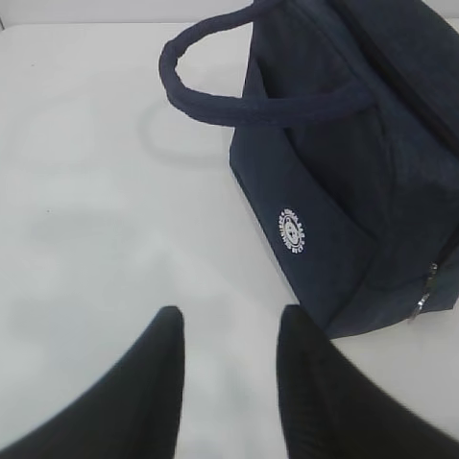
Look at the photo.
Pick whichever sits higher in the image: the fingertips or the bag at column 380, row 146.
The bag at column 380, row 146 is higher in the image.
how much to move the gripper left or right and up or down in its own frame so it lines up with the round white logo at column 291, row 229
Move the gripper 4.9 cm right and 6.6 cm down.
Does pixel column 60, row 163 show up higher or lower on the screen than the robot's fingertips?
Pixel column 60, row 163 is higher in the image.
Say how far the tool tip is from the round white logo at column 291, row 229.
I'd put it at 24.2 cm.
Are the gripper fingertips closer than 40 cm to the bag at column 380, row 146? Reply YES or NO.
YES
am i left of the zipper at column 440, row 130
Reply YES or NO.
YES
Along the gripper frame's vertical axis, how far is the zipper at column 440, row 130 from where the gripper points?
For the arm to point straight at the zipper at column 440, row 130, its up/down shift in gripper coordinates is 2.1 cm up.
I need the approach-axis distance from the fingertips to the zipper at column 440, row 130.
16.8 cm along the approach axis.
